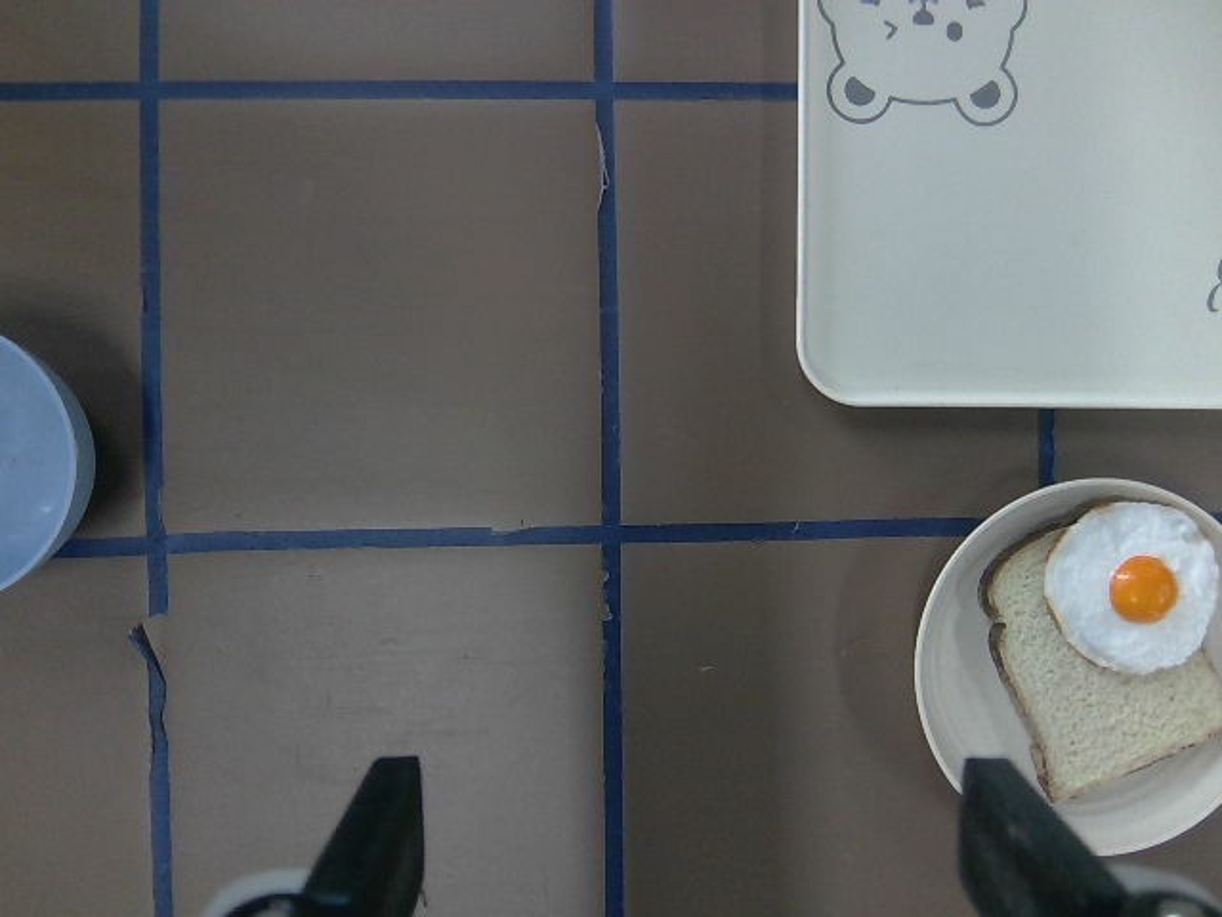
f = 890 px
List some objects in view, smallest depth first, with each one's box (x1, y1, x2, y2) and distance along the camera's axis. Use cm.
light blue bowl: [0, 336, 95, 588], 44.9 cm
fried egg: [1044, 502, 1220, 674], 45.8 cm
bread slice: [981, 527, 1222, 802], 47.0 cm
white plate: [915, 480, 1222, 856], 48.2 cm
white tray: [798, 0, 1222, 407], 48.4 cm

